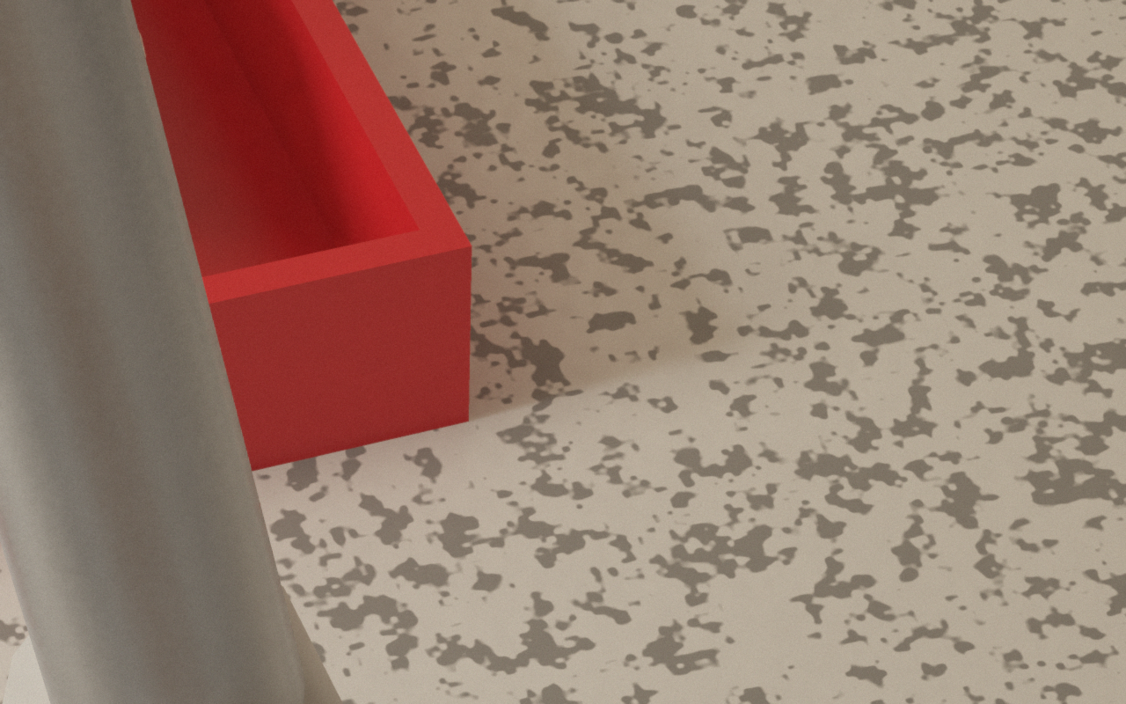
The surface at x=261, y=395 lies at roughly 5.5ft from the camera.
In the depth comparison of the surface at x=96, y=638 and the surface at x=859, y=313, the closer one is the surface at x=96, y=638.
From the lens, the surface at x=693, y=480 is about 5.5ft away.
